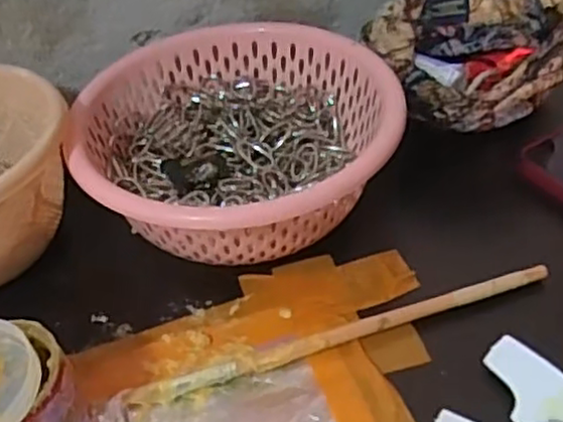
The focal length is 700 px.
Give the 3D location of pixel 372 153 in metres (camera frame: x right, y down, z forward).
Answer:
(0.056, -0.035, 0.435)

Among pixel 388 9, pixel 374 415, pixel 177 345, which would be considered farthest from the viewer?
pixel 388 9

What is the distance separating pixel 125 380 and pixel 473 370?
0.664 feet

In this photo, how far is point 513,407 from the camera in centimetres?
38.6

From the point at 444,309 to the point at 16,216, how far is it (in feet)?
0.892

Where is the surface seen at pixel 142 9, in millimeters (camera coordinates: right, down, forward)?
(-111, -161, 554)

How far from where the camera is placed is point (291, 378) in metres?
0.406

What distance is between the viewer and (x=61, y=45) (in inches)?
21.80

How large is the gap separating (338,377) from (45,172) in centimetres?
22.4

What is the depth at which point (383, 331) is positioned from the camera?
0.426 metres

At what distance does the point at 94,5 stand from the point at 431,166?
28.9cm

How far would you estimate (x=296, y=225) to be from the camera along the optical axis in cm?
43.7

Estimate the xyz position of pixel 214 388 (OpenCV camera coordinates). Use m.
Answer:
(-0.039, 0.102, 0.403)

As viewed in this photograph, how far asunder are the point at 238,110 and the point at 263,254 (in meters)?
0.152

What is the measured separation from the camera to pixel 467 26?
1.761 ft

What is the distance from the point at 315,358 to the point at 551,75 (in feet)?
0.906

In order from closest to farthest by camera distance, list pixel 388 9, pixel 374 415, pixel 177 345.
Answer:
pixel 374 415 → pixel 177 345 → pixel 388 9

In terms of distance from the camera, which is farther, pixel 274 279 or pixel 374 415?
pixel 274 279

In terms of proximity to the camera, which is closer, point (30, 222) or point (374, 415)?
point (374, 415)

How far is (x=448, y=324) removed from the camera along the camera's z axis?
433mm

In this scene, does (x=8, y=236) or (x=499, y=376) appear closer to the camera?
(x=499, y=376)

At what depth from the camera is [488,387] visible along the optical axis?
39.7 cm

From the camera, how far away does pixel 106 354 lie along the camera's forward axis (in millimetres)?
423
